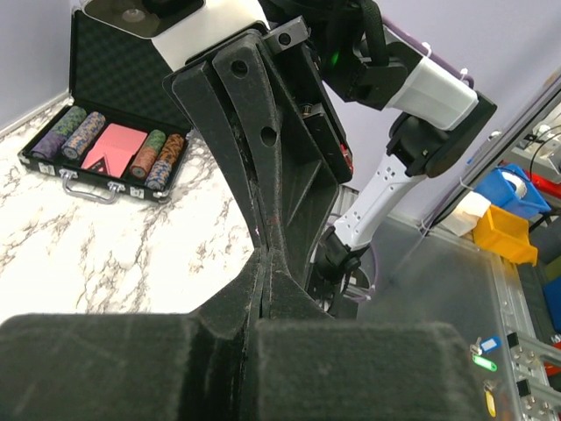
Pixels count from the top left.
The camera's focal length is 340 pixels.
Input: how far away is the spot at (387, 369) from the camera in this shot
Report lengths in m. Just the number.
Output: 0.031
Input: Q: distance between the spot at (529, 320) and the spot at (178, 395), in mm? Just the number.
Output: 1076
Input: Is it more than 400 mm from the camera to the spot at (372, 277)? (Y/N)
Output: Y
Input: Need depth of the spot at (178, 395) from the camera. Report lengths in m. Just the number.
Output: 0.035
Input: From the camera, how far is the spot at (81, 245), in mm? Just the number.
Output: 639
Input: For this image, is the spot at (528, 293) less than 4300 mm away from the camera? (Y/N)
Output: Y
